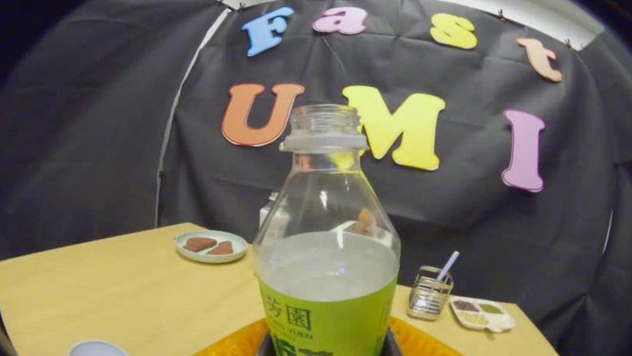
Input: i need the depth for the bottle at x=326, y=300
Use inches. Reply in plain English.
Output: The z-distance from the camera to the bottle at x=326, y=300 is 3.1in.
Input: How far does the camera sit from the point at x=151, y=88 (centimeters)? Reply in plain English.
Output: Looking through the camera, the point at x=151, y=88 is about 88.0cm away.
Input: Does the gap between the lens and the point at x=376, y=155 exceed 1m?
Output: No.
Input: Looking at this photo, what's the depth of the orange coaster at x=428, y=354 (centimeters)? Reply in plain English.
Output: The distance from the camera to the orange coaster at x=428, y=354 is 7.6cm.
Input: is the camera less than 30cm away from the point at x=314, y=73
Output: No.
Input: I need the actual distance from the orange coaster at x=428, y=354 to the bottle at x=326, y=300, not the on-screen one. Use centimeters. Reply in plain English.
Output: Going straight from the orange coaster at x=428, y=354 to the bottle at x=326, y=300 covers 6.3cm.
